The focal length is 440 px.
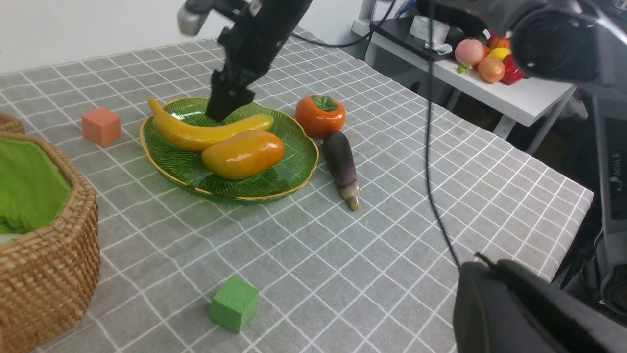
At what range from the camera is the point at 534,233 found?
2.521 ft

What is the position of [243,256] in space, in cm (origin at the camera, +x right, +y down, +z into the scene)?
(-9.2, 9.4, 55.6)

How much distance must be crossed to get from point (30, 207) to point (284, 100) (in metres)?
0.55

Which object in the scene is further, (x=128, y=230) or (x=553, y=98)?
(x=553, y=98)

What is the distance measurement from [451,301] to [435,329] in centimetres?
5.8

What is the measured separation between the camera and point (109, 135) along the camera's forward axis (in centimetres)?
63.6

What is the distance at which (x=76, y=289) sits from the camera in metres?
0.40

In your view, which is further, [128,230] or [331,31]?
[331,31]

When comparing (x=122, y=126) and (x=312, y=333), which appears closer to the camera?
(x=312, y=333)

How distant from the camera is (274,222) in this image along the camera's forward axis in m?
0.62

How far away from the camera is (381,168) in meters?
0.80

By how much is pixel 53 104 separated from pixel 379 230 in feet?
1.78

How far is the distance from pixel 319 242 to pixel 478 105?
0.94 meters

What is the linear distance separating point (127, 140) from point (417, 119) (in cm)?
61.9

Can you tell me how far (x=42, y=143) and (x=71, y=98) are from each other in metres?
0.34

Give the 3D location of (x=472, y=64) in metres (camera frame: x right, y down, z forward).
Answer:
(0.452, -0.338, 1.285)

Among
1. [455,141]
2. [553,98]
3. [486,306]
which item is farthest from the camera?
[553,98]

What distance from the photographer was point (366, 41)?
56.63 inches

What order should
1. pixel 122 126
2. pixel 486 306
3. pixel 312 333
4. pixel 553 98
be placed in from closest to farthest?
1. pixel 486 306
2. pixel 312 333
3. pixel 122 126
4. pixel 553 98

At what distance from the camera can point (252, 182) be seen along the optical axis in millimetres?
638

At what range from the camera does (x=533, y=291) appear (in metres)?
0.10

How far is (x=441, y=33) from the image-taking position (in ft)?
4.47

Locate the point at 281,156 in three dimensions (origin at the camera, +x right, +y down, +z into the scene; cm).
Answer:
(-5.2, -3.7, 65.3)
